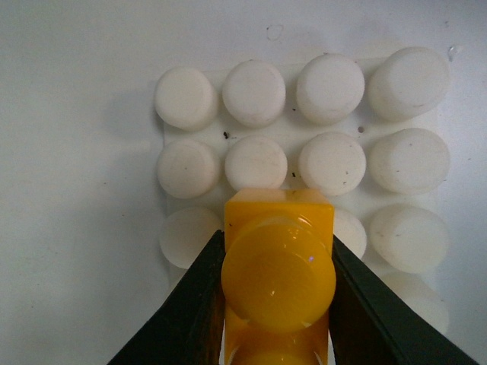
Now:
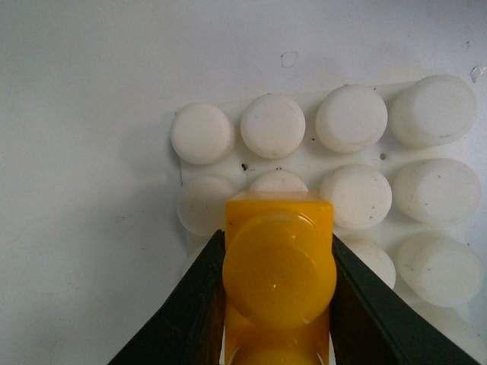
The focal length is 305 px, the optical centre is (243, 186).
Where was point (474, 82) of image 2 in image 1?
[450, 60]
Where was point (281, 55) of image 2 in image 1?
[267, 27]
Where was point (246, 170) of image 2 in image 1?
[228, 138]
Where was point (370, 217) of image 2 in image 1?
[344, 183]
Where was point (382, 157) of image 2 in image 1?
[360, 130]
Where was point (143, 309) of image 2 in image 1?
[122, 275]
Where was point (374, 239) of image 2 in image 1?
[348, 208]
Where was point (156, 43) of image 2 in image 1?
[144, 10]
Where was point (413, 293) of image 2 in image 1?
[383, 261]
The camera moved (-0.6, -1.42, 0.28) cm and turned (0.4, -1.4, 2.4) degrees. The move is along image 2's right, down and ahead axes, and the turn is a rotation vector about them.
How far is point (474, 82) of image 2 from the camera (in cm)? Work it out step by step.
Same point in image 1: (450, 60)
Lens distortion: small
With the camera's turn undone = (450, 60) rotated by (-0.4, 1.4, -2.4) degrees = (455, 52)
Disparity in y = 52 - 82 = -30 px
Pixels from centre = 52 - 186 = -134 px
Depth = (focal length * move down - pixels from centre * move ahead) / disparity = (305 * (-1.42) - (-134) * 0.28) / (-30) = (-433.1 - (-37.52)) / (-30) = -395.58 / (-30) = 13.2 cm
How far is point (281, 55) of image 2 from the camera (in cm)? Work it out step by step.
Same point in image 1: (267, 27)
Lens distortion: small
With the camera's turn undone = (267, 27) rotated by (-0.4, 1.4, -2.4) degrees = (268, 28)
Disparity in y = 28 - 55 = -27 px
Pixels from centre = 28 - 186 = -158 px
Depth = (focal length * move down - pixels from centre * move ahead) / disparity = (305 * (-1.42) - (-158) * 0.28) / (-27) = (-433.1 - (-44.24)) / (-27) = -388.86 / (-27) = 14.4 cm
